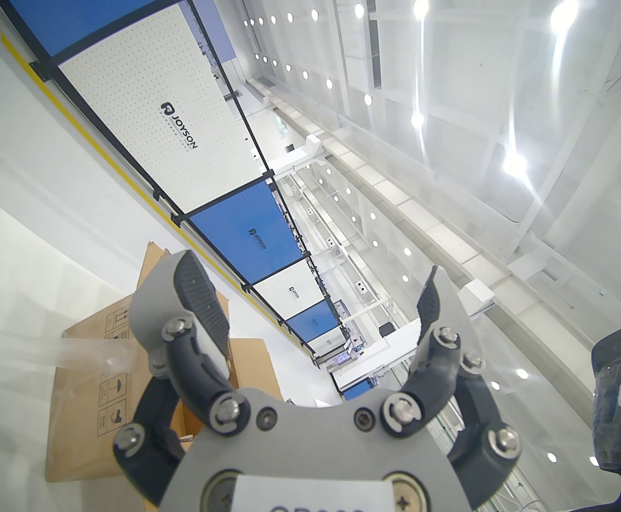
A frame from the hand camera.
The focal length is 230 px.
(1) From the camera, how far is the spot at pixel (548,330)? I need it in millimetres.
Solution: 3890mm.
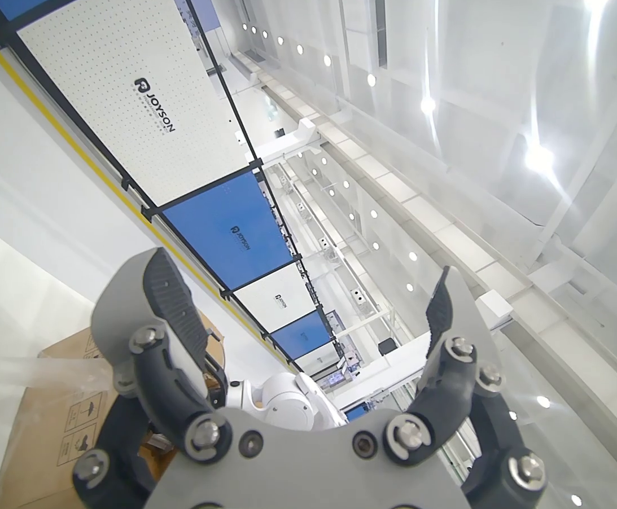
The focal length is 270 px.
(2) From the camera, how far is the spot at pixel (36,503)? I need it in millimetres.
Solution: 246mm.
